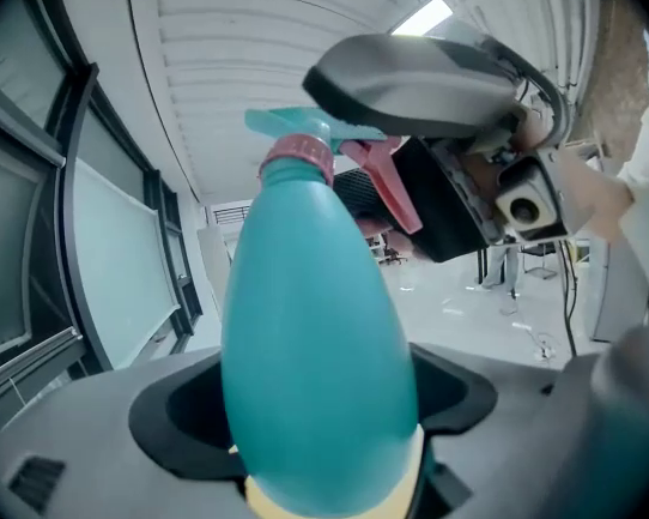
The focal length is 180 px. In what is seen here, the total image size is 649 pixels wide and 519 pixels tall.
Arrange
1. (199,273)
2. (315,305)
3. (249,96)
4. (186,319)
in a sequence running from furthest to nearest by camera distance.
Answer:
(199,273) → (186,319) → (249,96) → (315,305)

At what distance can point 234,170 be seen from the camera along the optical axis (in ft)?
10.15

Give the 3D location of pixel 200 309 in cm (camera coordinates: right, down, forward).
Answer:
(-225.0, 92.7, 283.3)

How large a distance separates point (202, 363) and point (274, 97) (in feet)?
8.28

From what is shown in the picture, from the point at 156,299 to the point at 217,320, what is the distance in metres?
1.59

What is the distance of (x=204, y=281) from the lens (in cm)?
292.5

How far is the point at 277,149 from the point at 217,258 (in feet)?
11.26

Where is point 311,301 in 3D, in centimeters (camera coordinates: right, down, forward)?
(-0.4, 1.4, 6.1)

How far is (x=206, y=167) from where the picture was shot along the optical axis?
104.69 inches

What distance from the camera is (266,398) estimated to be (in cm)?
5.3

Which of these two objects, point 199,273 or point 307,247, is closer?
point 307,247

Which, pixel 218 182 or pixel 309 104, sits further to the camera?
pixel 218 182

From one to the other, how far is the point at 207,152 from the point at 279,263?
3.31 metres

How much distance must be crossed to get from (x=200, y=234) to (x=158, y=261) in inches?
49.60

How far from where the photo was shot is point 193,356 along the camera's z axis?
0.218ft

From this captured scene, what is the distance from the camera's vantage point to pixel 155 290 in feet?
4.75

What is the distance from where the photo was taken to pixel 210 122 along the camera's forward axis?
168.4 centimetres

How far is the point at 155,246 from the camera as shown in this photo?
166.8cm

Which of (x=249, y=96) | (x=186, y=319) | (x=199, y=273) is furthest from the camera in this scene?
(x=199, y=273)

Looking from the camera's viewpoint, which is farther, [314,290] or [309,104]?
[309,104]

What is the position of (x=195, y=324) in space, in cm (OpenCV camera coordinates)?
(-200.9, 102.4, 237.4)

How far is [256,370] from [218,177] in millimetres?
4163

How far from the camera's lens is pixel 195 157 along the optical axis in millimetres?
2282
